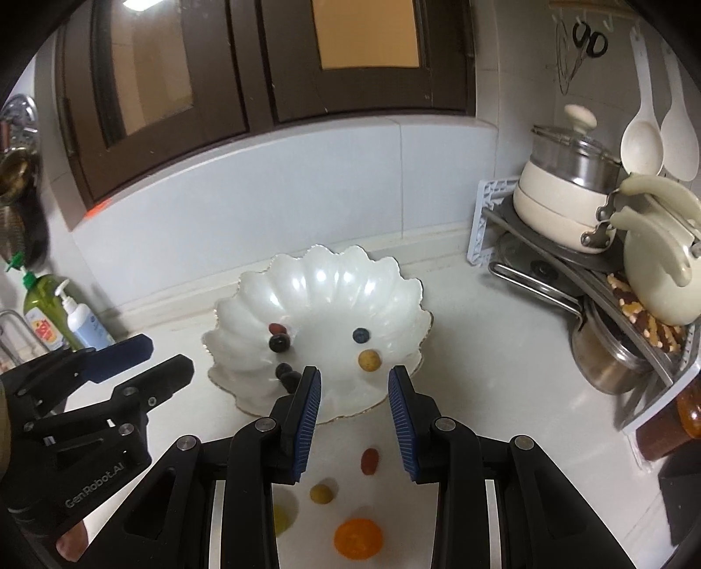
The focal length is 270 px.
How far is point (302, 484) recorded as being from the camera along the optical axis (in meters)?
0.237

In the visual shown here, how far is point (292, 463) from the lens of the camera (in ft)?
0.219

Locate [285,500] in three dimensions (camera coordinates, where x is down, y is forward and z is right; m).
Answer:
(0.211, 0.223, -0.073)

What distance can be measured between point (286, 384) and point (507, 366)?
0.285 metres

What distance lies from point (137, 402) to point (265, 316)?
316mm

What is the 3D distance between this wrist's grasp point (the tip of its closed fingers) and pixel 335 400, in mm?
189

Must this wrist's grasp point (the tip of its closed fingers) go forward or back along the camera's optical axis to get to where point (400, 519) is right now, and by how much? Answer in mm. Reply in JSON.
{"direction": "forward", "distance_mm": 72}

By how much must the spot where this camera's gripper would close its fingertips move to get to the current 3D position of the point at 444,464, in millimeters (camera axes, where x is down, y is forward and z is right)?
(11, -64, 25)

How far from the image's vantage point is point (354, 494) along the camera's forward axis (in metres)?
0.226

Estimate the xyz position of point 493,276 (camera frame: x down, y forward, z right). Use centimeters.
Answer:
(-4.5, 44.4, 25.1)

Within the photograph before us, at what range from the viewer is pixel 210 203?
1.116 feet

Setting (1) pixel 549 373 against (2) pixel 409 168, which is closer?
(1) pixel 549 373

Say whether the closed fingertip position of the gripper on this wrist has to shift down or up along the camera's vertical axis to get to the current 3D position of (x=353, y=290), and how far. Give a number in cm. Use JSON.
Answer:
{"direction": "up", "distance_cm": 5.3}

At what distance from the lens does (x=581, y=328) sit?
0.285 meters

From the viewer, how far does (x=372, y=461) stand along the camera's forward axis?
242 millimetres

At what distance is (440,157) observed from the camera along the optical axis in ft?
1.229

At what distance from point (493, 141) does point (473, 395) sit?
1.348 ft

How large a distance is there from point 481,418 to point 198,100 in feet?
1.935

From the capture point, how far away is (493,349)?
33.7cm

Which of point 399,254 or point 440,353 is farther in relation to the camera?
point 399,254

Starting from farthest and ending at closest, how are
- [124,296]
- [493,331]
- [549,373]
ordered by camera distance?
[124,296], [493,331], [549,373]

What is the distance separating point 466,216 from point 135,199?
0.572m

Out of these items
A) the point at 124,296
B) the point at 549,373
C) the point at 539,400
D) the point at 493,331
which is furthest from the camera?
the point at 124,296

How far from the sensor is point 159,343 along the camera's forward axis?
397mm

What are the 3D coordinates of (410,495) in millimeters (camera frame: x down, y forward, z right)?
(197, 219, 57)

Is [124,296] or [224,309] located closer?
[224,309]

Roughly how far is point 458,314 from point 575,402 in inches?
8.90
